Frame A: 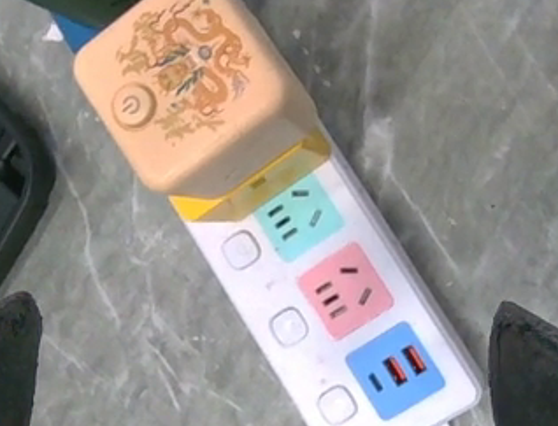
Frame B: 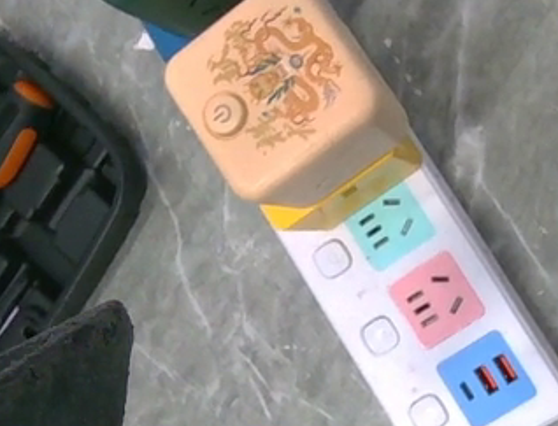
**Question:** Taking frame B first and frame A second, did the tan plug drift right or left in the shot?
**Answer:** left

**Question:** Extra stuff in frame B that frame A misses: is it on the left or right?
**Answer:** left

